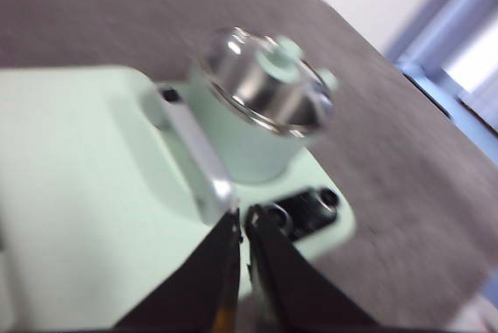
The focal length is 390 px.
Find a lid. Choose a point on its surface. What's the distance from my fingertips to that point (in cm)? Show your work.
Where the fingertips would meet: at (247, 218), depth ≈ 12.3 cm
Lid: at (258, 74), depth ≈ 42.2 cm
Ahead = object depth - fingertip depth = 42.2 - 12.3 = 29.9 cm
Right of the fingertips ≈ 1.4 cm
Down from the fingertips ≈ -8.2 cm
Distance = √(ahead² + right² + down²) = √(29.9² + 1.4² + (-8.2)²) = 31.0 cm
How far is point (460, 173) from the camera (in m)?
0.774
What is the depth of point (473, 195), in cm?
73.4
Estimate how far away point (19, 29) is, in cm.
51.5
